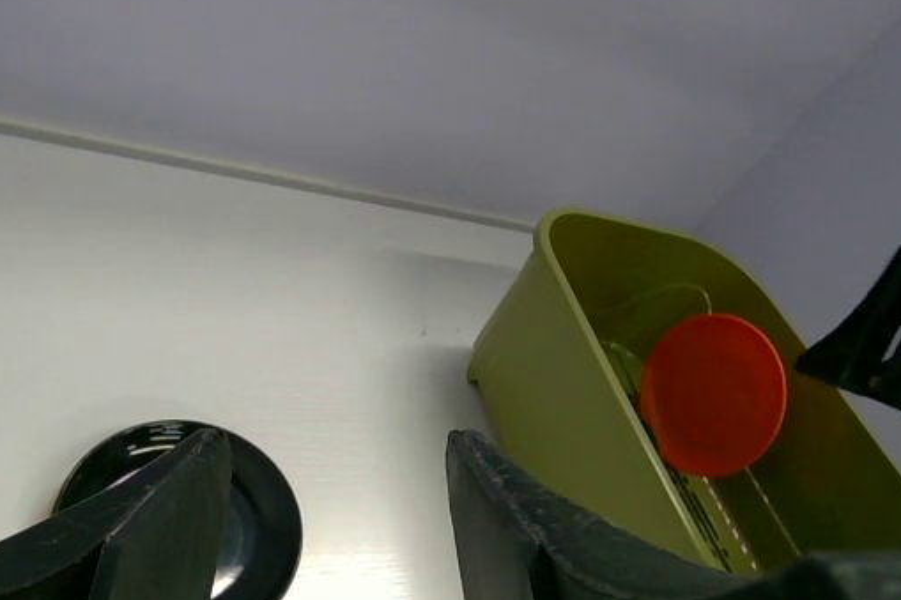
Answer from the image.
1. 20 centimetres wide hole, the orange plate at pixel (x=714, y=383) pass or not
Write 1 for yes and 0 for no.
1
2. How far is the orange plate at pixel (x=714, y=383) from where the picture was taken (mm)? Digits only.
621
